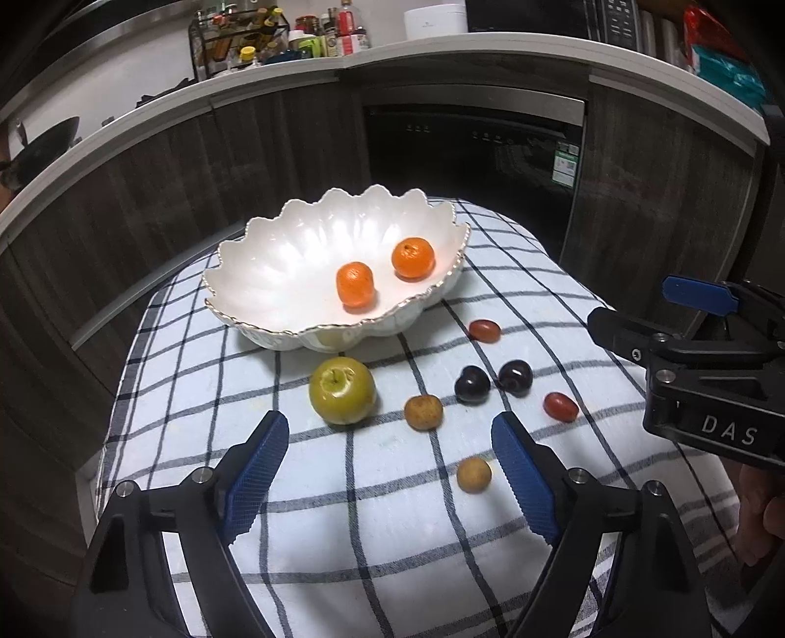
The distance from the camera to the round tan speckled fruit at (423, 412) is 197 mm.
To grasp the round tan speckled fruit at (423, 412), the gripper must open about 27 mm.
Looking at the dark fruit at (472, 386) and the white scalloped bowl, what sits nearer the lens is the dark fruit.
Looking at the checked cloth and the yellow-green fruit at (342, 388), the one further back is the yellow-green fruit.
